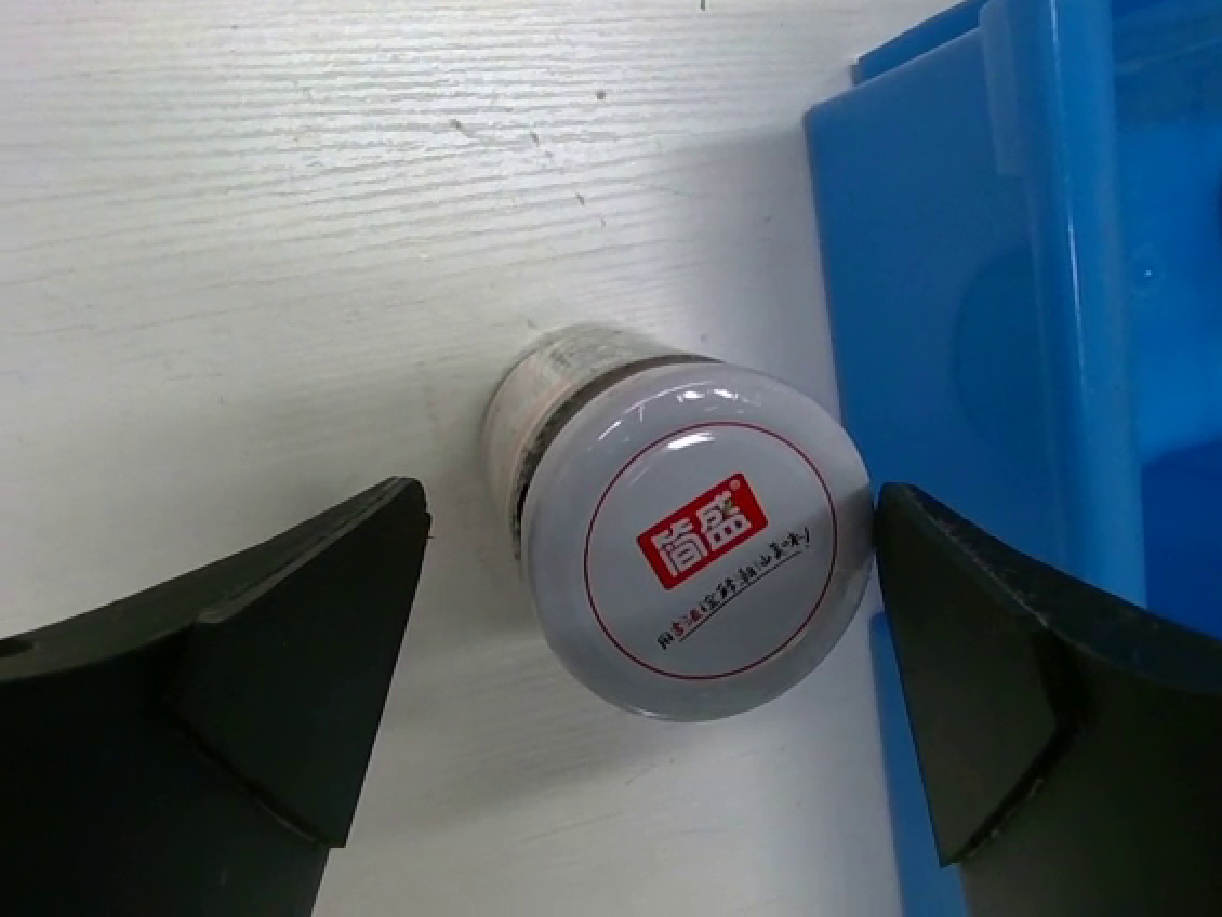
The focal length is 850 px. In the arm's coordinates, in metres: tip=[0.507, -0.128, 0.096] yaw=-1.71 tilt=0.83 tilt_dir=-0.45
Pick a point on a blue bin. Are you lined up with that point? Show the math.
Blue bin: at (1069, 360)
Spot straight below the gripper: (645, 501)
Gap right in the picture ~ 0.063 m
Gap up in the picture ~ 0.025 m
Picture right, in the arm's axes = (cos(yaw), sin(yaw)) = (cos(-1.71), sin(-1.71)) = (-0.139, -0.990)
Picture up, in the arm's axes = (-sin(yaw), cos(yaw)) = (0.990, -0.139)
Move = gap right * picture right + gap up * picture up = 0.063 * (-0.139, -0.990) + 0.025 * (0.990, -0.139) = (0.016, -0.066) m
Goal = tip + move = (0.507, -0.128) + (0.016, -0.066) = (0.523, -0.194) m
Length of the move = sqrt(0.016**2 + (-0.066)**2) = 0.068 m
Lined up (within 0.02 m)? 0.068 >= 0.02, so no
